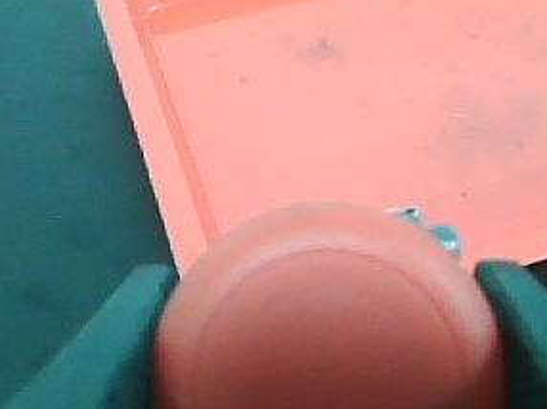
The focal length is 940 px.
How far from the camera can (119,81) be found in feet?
1.638

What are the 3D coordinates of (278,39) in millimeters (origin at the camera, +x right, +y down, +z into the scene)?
(3, -90, 511)

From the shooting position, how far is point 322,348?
0.098 m

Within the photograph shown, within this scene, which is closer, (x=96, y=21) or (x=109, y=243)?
(x=109, y=243)

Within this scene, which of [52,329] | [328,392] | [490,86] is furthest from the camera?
[490,86]

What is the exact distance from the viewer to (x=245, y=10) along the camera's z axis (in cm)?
52.7

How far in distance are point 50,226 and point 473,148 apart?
20.3 centimetres

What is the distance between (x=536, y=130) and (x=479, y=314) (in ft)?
1.238

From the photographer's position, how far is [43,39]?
0.522m

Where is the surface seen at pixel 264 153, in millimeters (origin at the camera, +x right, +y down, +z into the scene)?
(-4, -25, 459)

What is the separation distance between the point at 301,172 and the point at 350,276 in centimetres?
34.9

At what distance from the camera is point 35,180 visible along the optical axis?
459 mm

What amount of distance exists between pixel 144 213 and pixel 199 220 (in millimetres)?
53

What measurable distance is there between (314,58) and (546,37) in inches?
5.06

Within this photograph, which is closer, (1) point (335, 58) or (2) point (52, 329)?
(2) point (52, 329)

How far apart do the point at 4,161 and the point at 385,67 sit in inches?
7.78

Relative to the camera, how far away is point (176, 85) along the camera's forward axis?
1.613 feet

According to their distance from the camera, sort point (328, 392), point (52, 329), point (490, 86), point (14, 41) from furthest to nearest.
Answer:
point (14, 41), point (490, 86), point (52, 329), point (328, 392)

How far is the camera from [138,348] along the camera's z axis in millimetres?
101

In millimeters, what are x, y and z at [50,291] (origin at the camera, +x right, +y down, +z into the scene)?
(-95, 36, 420)

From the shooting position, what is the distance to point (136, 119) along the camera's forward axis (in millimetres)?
437

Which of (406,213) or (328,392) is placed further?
(406,213)

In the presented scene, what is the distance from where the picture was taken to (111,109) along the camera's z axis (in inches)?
19.14
